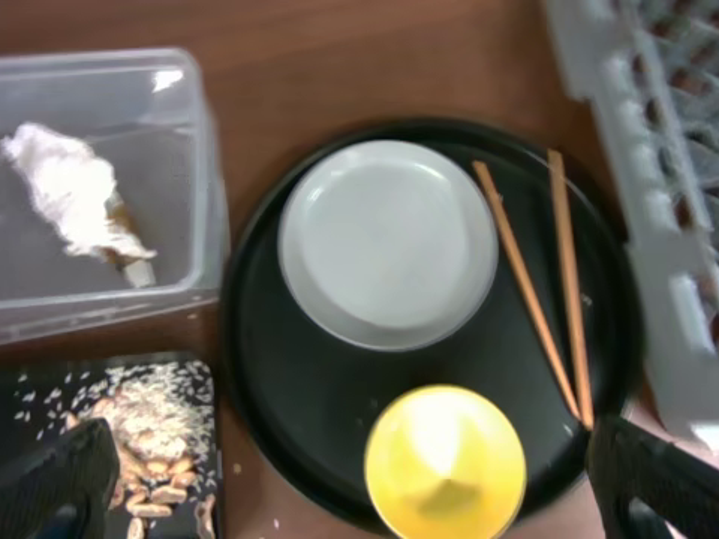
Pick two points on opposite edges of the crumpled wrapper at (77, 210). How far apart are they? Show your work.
Real size ≈ 6.1 cm
Endpoints: (51, 225), (116, 188)
Apparent size = √((116 − 51)² + (225 − 188)²) = 75 px
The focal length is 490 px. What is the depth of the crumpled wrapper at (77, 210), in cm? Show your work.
Distance from the camera = focal length × real size / apparent size = 490 × 6.1 / 75 = 39.9 cm
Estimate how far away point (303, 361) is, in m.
0.431
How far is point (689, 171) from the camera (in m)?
0.356
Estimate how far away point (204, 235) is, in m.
0.354
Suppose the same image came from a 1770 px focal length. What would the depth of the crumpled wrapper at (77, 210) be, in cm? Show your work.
Distance from the camera = focal length × real size / apparent size = 1770 × 6.1 / 75 = 144.0 cm
